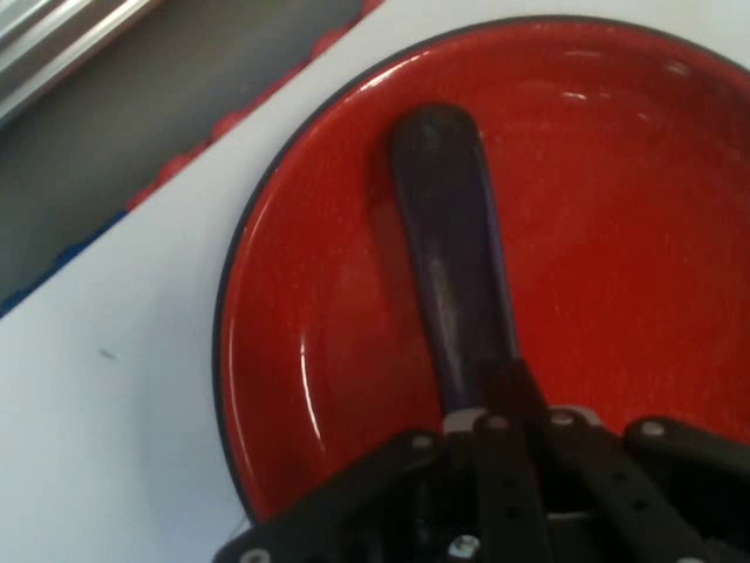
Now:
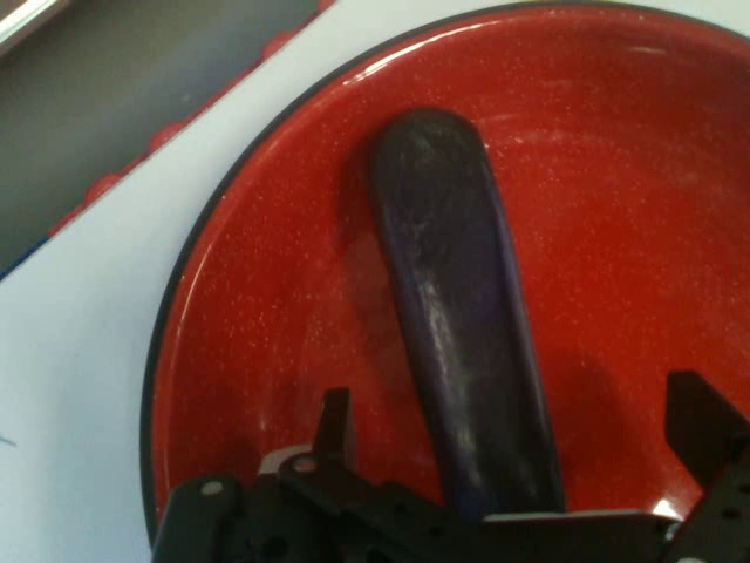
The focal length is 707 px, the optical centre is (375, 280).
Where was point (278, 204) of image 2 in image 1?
[317, 179]
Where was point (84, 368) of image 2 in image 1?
[167, 305]
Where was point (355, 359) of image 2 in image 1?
[376, 302]
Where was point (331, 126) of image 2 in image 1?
[359, 117]
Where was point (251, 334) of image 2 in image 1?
[295, 280]
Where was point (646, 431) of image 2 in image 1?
[606, 363]
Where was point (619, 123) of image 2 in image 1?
[595, 115]
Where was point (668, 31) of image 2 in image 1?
[633, 40]
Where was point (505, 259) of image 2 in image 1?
[490, 223]
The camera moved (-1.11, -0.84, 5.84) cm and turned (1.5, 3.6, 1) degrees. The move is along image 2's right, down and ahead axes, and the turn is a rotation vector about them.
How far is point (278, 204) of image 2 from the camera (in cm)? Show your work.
In image 1: (317, 179)
Lens distortion: small
Without the rotation = (317, 179) rotated by (-1.5, -3.6, -1) degrees = (271, 199)
Disparity in x = 271 − 278 = -7 px, too small to triangulate
Estimated depth ≈ 21.3 cm
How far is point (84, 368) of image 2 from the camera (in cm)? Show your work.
In image 1: (167, 305)
Lens distortion: small
Without the rotation = (167, 305) rotated by (-1.5, -3.6, -1) degrees = (118, 328)
Disparity in y = 328 − 368 = -40 px
Pixels from centre = 328 − 280 = 48 px
Depth = (focal length × move down − pixels from centre × move ahead) / disparity = (707 × (-0.84) − 48 × 5.84) / (-40) = (-593.88 − 280.32) / (-40) = -874.2 / (-40) = 21.9 cm
